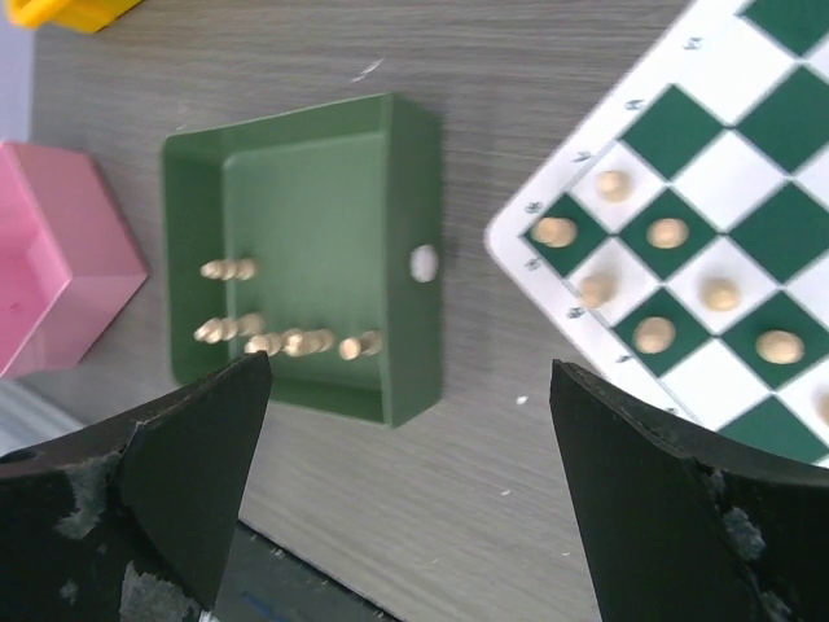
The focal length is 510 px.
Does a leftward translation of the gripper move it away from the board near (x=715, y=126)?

Yes.

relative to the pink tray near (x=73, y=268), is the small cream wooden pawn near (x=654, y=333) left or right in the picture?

Right.

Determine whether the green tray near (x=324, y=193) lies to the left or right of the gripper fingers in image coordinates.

Left.

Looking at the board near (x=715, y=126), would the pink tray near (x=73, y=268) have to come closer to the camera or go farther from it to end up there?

Closer.

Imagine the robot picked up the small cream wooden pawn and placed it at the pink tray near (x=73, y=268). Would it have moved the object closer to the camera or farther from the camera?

Farther.

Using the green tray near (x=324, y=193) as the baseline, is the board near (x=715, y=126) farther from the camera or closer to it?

Closer.

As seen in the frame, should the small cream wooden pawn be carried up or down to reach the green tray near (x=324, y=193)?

Up.

